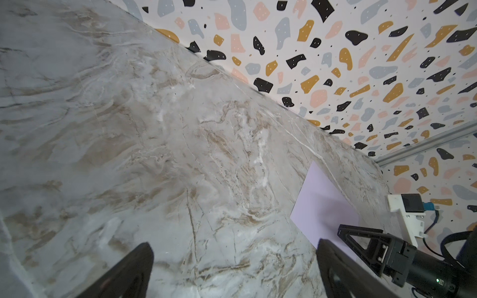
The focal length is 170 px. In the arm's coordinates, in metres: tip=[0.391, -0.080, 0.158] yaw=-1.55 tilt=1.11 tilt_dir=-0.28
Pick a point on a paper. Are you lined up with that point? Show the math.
Paper: pixel (323, 210)
Going straight down, the gripper lands at: (171, 263)
Offset right in the image: about 0.328 m
Offset up in the image: about 0.099 m
Image right, in the arm's axes = (cos(yaw), sin(yaw)) = (cos(-1.55), sin(-1.55)) = (0.021, -1.000)
Image up, in the arm's axes = (-sin(yaw), cos(yaw)) = (1.000, 0.021)
Move = offset right * image right + offset up * image up = 0.328 * (0.021, -1.000) + 0.099 * (1.000, 0.021) = (0.106, -0.326) m
Goal = tip + move = (0.391, -0.080) + (0.106, -0.326) = (0.497, -0.406) m
Distance to move = sqrt(0.106^2 + (-0.326)^2) = 0.343 m
Lined up (within 0.02 m)? 0.343 >= 0.02, so no
